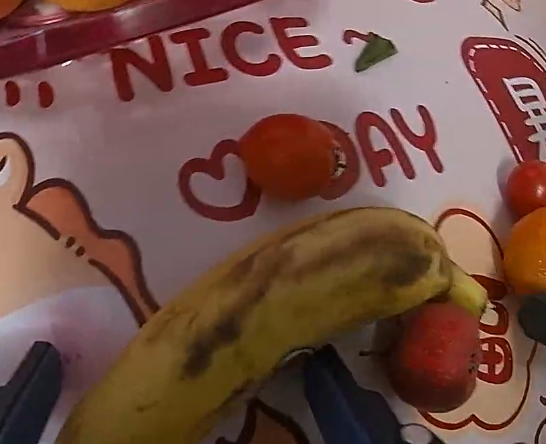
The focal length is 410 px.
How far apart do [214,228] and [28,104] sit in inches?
3.43

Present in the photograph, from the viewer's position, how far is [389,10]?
0.197m

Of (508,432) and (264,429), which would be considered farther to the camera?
(508,432)

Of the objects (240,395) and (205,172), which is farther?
(205,172)

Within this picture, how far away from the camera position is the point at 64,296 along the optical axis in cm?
11.5

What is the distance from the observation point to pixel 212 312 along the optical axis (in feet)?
0.309

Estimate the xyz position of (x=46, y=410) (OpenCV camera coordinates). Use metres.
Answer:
(-0.057, 0.049, 0.087)

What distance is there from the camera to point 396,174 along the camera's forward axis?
0.159 m

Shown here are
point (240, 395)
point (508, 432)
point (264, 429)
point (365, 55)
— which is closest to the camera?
point (240, 395)

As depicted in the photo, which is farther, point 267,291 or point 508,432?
point 508,432

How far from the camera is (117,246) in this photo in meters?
0.125

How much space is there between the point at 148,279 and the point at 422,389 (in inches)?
3.59

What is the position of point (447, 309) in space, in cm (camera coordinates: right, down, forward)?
(5.5, 2.5, 11.7)

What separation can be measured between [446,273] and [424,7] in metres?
0.166

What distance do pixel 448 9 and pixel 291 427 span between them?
24.0 cm

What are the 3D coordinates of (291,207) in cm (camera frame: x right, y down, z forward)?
(0.7, -0.5, 14.3)

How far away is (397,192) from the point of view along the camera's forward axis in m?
0.157

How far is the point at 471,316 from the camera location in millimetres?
120

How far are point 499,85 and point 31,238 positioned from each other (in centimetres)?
24.1

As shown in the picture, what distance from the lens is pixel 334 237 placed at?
0.108 metres

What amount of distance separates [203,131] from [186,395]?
9.3 centimetres

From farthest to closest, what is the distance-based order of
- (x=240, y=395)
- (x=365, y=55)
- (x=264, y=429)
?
(x=365, y=55) → (x=264, y=429) → (x=240, y=395)

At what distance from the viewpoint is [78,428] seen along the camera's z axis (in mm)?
83
